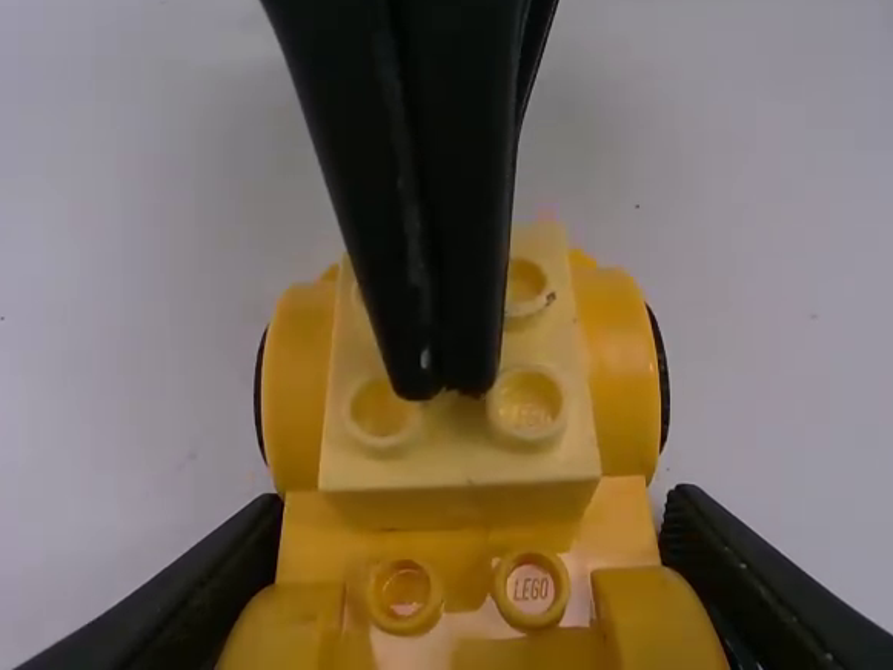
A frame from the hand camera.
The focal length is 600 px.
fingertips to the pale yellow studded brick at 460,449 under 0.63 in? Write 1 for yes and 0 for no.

0

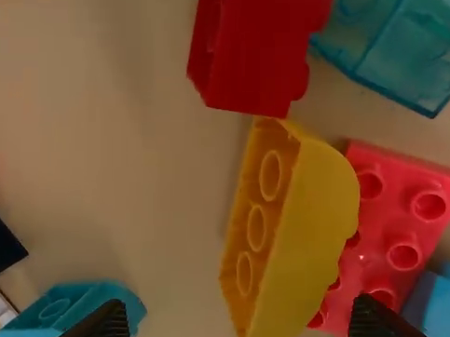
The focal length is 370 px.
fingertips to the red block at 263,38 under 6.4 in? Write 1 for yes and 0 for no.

1

